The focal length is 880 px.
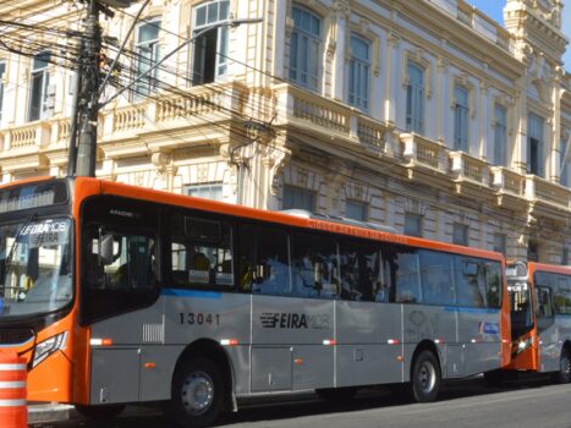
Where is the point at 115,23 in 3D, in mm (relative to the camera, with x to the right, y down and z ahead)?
(-4786, -5361, 25069)

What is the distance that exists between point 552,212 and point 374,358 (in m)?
20.6

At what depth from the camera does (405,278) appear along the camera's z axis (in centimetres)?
1663

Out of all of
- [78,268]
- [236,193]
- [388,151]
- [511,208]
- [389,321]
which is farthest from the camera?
[511,208]

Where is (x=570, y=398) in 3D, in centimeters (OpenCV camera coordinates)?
(572, 370, 1751)

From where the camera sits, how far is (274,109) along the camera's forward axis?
70.6ft

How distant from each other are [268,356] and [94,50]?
647 centimetres

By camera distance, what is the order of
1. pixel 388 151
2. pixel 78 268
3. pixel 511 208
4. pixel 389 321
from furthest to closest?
pixel 511 208 > pixel 388 151 > pixel 389 321 > pixel 78 268

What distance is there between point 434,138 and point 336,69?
5.62m

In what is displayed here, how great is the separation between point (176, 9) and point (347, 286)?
462 inches

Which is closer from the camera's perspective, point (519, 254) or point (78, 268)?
point (78, 268)

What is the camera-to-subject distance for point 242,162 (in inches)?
839

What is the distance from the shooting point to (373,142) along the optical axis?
984 inches

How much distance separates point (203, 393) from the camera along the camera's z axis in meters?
12.5

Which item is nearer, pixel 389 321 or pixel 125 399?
pixel 125 399

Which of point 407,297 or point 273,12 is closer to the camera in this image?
point 407,297

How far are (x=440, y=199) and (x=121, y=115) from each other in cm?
1068

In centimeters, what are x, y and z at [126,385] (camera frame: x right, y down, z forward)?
(-205, 222, 1147)

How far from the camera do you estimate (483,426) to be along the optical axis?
12.6 metres

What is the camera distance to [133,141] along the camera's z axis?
23.1m

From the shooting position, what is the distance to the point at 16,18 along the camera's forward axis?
1073 inches

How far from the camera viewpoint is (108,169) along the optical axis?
2423 centimetres

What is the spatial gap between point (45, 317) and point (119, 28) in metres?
15.6
